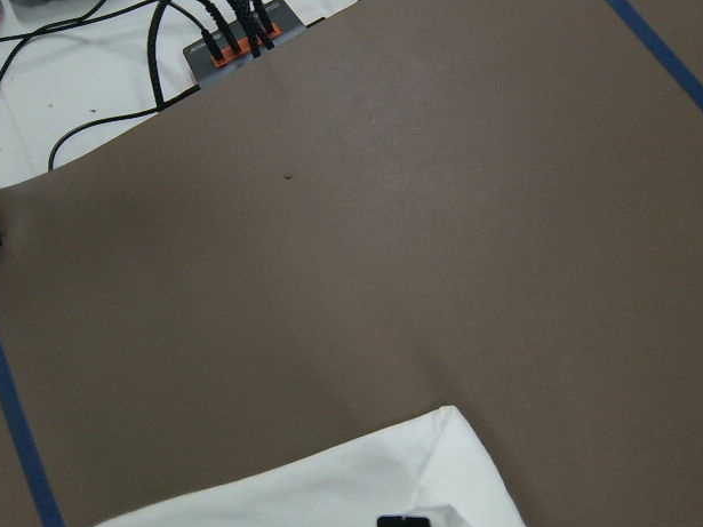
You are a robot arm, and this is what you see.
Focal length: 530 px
How far from the camera would you say the point at column 462, row 156 is (inches)? Just the number.
11.5
Calculate the distance from the point at column 462, row 156 to the point at column 269, row 509. In inches, please. Just the number.
8.1
Depth order question: does the point at column 447, row 462 come after the point at column 108, row 39 going away from the camera? Write 1 for yes and 0 for no.
0
